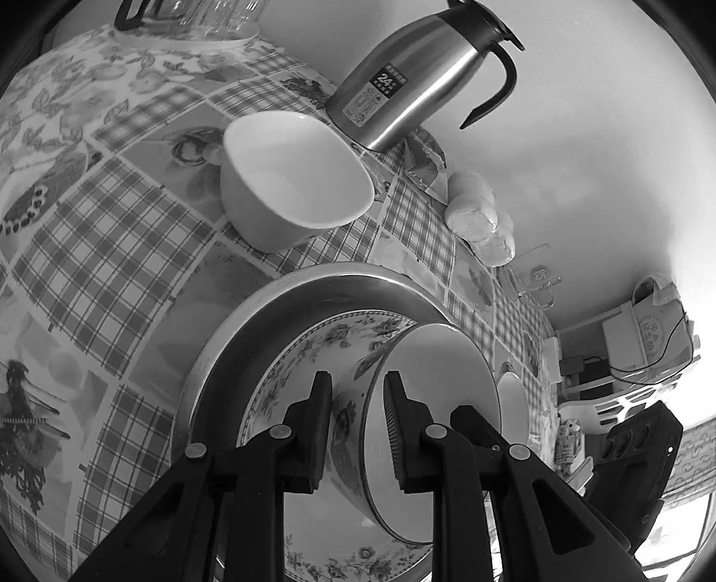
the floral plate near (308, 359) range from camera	0.144 m
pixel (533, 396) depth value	0.431 m
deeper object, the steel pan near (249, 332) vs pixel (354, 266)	pixel (354, 266)
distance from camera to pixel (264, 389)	0.112 m
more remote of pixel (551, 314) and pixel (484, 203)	pixel (551, 314)
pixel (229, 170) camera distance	0.144 m
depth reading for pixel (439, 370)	0.163 m
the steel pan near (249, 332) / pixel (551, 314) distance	0.869 m
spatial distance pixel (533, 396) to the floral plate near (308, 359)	0.493 m
